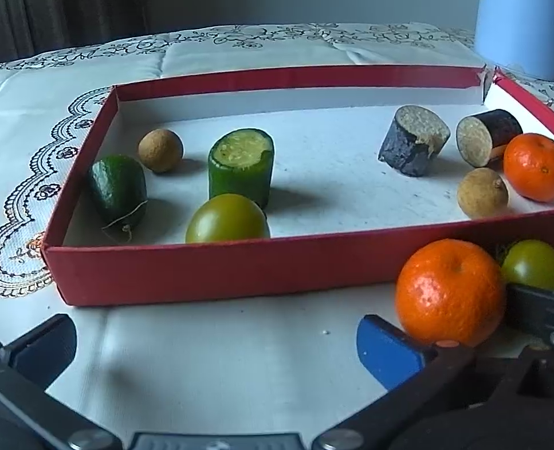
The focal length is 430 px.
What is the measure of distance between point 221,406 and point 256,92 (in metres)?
0.24

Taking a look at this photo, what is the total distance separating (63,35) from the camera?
85.6 centimetres

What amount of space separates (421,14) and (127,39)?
2.805 feet

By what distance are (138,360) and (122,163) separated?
0.10m

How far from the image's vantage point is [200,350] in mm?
155

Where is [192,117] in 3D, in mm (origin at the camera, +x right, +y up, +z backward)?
(-62, 81, -308)

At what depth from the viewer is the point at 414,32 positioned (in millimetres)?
579

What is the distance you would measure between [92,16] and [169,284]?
1159mm

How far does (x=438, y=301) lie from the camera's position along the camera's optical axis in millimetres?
136

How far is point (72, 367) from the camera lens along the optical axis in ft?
0.47

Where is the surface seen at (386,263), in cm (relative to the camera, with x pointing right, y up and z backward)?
(4.4, -1.6, -16.8)

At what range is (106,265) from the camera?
15.2 cm

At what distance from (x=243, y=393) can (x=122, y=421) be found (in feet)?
0.14

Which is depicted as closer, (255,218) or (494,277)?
(494,277)

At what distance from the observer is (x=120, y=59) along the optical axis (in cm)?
45.8

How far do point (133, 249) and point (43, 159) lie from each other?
0.18 m

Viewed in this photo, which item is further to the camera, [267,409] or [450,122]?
[450,122]

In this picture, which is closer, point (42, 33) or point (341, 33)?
point (341, 33)

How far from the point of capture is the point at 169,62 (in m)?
0.44

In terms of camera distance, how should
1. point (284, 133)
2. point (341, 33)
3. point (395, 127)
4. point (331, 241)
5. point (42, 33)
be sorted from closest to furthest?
point (331, 241) < point (395, 127) < point (284, 133) < point (341, 33) < point (42, 33)

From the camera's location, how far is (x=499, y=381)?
3.31 inches

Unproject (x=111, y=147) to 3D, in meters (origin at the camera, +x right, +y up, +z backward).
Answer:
(-0.107, 0.051, -0.261)

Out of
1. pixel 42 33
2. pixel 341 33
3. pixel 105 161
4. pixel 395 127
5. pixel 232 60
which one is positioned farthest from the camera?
pixel 42 33
